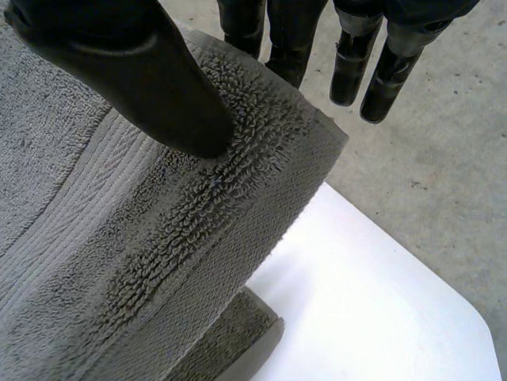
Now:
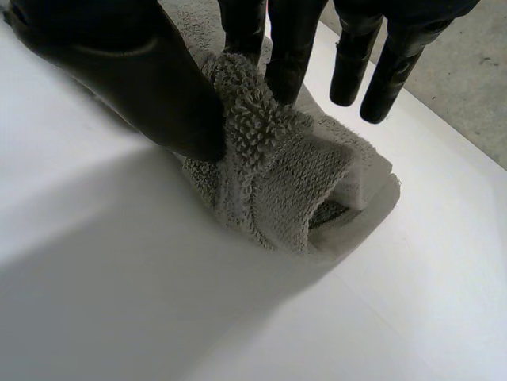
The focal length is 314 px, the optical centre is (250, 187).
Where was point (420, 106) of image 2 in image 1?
[363, 223]
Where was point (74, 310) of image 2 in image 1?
out of view
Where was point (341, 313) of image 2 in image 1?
out of view
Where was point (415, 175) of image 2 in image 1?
[343, 313]
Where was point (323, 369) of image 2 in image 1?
out of view
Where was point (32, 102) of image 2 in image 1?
out of view
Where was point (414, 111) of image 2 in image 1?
[355, 231]
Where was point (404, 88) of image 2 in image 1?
[350, 202]
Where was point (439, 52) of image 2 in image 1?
[377, 174]
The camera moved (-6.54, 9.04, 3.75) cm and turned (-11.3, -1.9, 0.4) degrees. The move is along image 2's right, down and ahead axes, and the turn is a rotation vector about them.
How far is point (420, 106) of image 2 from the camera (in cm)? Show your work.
In image 1: (363, 223)
Lens distortion: small
Without the rotation = (363, 223) rotated by (11.3, 1.9, -0.4) degrees = (375, 160)
Disparity in y = 160 - 106 = 54 px
Pixels from centre = 160 - 187 = -27 px
Depth = (focal length * move down - pixels from centre * move ahead) / disparity = (314 * 9.04 - (-27) * 3.75) / 54 = (2838.56 - (-101.25)) / 54 = 2939.81 / 54 = 54.4 cm
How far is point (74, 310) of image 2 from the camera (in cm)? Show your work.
In image 1: out of view, so can't triangulate
Depth: about 14.6 cm
